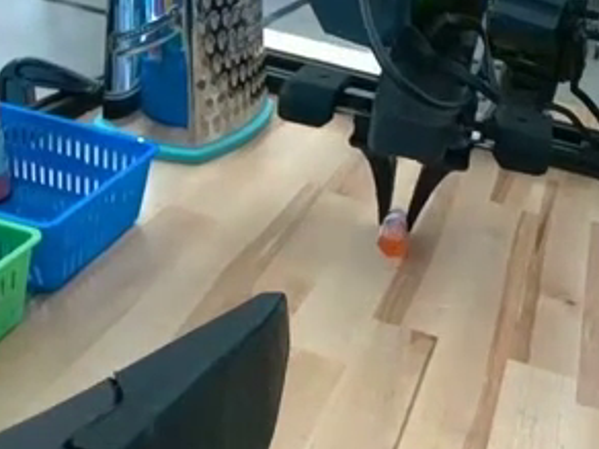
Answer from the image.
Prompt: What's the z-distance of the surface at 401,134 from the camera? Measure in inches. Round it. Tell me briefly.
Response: The surface at 401,134 sits 15 in from the camera.

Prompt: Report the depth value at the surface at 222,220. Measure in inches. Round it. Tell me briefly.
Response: The surface at 222,220 is at a depth of 20 in.

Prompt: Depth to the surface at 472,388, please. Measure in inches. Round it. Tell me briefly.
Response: The distance between the lens and the surface at 472,388 is 15 in.

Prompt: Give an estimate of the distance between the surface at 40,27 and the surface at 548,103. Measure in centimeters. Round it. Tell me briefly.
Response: The estimated distance from the surface at 548,103 to the surface at 40,27 is 295 cm.

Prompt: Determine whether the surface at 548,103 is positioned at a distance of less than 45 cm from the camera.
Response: No

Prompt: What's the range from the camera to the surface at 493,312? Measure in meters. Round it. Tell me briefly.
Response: Seen from the camera, the surface at 493,312 lies at a depth of 0.43 m.

